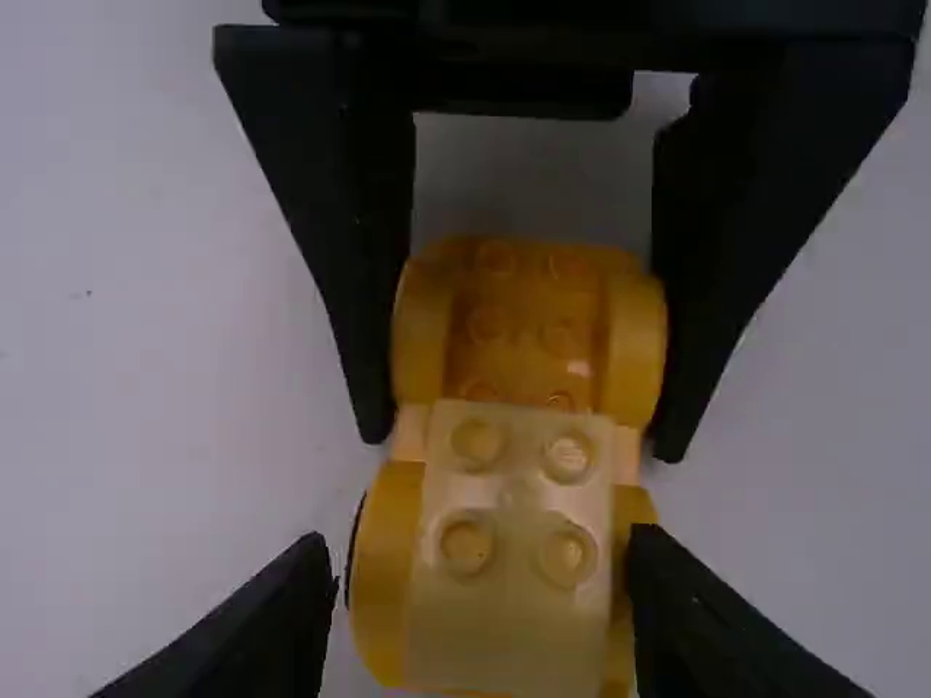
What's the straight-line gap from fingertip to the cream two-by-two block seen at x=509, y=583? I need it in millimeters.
7
